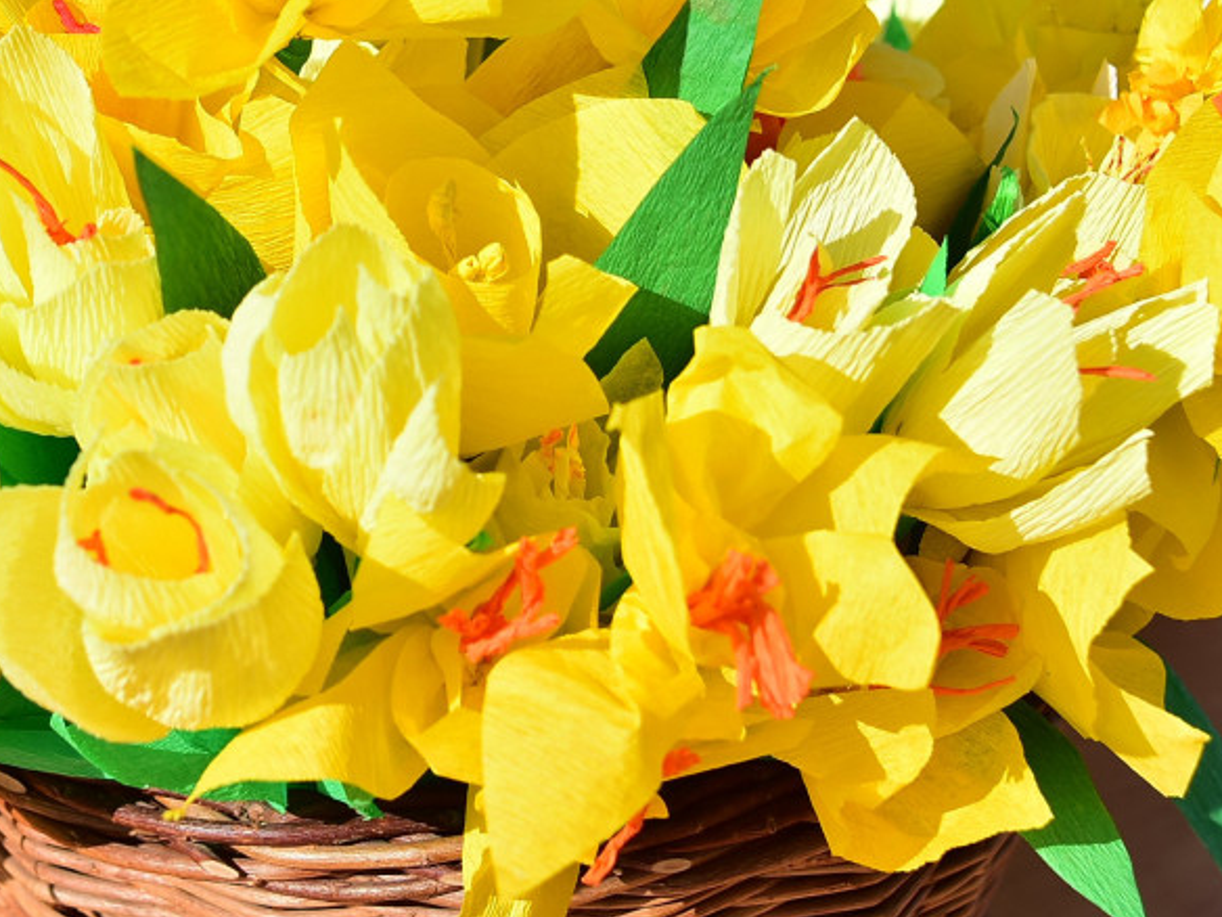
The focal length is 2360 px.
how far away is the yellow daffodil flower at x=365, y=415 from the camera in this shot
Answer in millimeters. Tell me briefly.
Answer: The depth is 428 millimetres.
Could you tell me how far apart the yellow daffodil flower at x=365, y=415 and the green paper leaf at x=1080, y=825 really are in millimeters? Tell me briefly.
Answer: Close to 191 millimetres.
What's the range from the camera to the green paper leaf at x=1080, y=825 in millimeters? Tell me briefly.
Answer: Its depth is about 505 millimetres.
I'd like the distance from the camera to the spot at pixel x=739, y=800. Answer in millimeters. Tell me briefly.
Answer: I'd estimate 491 millimetres.
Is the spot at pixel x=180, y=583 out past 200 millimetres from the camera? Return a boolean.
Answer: true
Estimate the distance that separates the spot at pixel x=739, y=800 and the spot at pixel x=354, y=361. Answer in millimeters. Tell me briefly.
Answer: 136 millimetres
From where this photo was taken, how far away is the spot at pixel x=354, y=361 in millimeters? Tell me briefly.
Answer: 428 millimetres from the camera.
